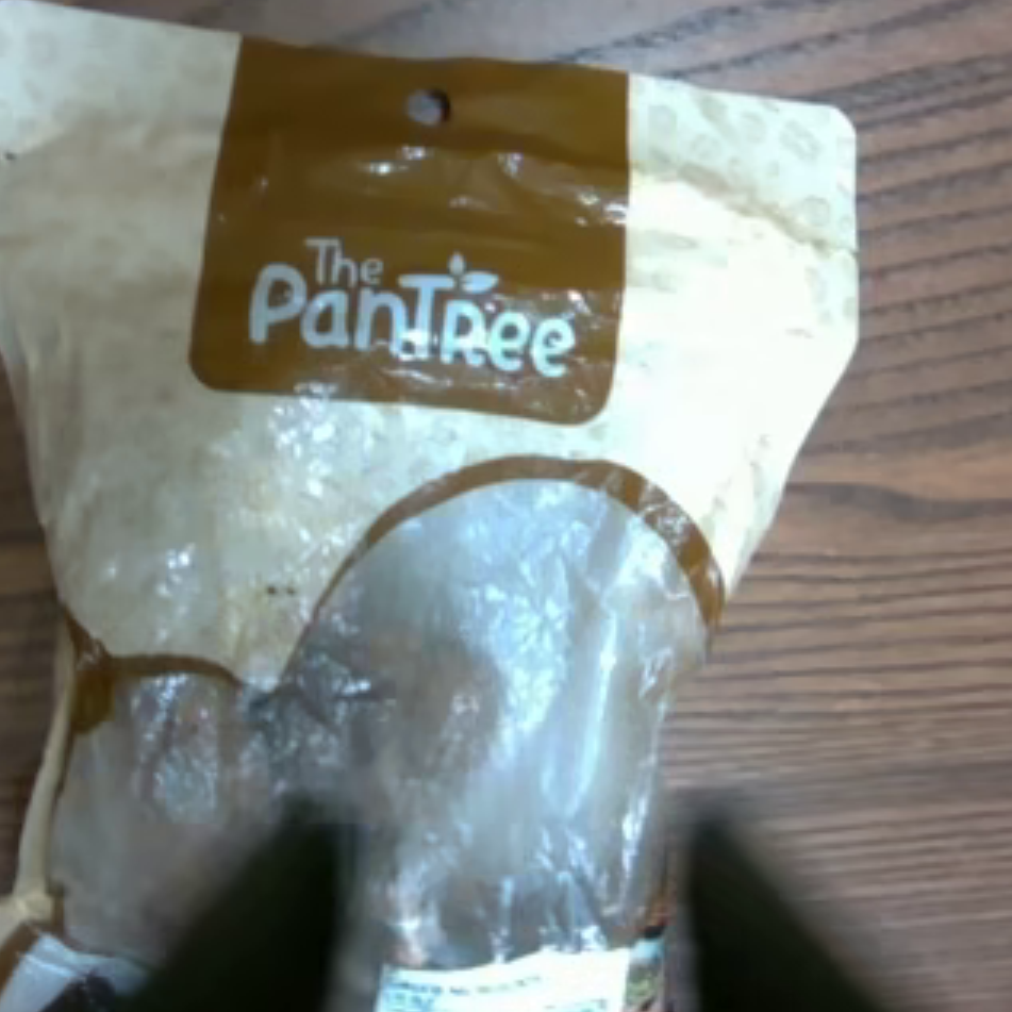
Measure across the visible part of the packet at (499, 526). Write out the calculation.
Actual span ≈ 12.9 cm
Edges: (44, 523), (766, 528)
Span in pixels = √((766 − 44)² + (528 − 523)²) = 722 px
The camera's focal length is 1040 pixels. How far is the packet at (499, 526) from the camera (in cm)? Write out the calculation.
Depth = focal length × actual span / span in pixels = 1040 × 12.9 / 722 = 18.6 cm
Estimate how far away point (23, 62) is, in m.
0.181
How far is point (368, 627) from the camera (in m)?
0.180
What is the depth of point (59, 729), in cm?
19.5
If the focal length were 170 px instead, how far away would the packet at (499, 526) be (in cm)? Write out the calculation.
Depth = focal length × actual span / span in pixels = 170 × 12.9 / 722 = 3.0 cm
